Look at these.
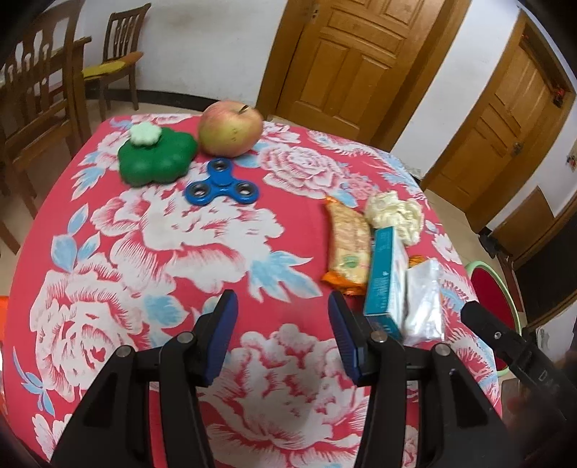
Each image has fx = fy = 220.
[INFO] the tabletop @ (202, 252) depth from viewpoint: 0.17 metres
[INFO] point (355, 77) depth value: 1.20 metres
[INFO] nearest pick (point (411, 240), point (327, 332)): Point (327, 332)
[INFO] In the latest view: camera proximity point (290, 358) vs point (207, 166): Point (290, 358)
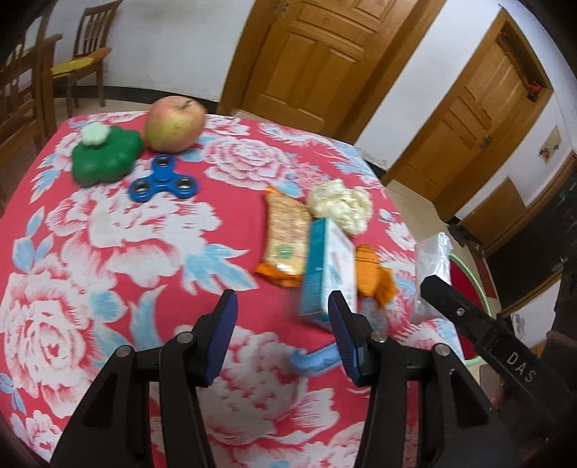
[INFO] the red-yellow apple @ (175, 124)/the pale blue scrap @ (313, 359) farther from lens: The red-yellow apple
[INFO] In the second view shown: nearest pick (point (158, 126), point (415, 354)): Point (415, 354)
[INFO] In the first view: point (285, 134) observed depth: 0.32 metres
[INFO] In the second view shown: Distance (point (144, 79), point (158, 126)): 1.63 metres
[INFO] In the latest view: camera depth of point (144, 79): 1.05 metres
